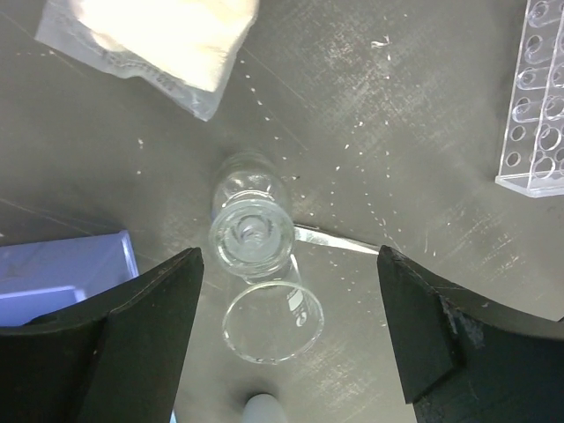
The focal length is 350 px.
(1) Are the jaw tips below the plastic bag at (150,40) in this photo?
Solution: yes
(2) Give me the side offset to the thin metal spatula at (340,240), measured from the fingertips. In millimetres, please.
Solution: 39 millimetres right
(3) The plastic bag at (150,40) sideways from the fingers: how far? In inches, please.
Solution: 3.0 inches left
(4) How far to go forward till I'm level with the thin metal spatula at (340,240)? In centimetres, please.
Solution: roughly 7.1 centimetres
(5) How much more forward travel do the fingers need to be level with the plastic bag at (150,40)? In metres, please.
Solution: roughly 0.106 metres
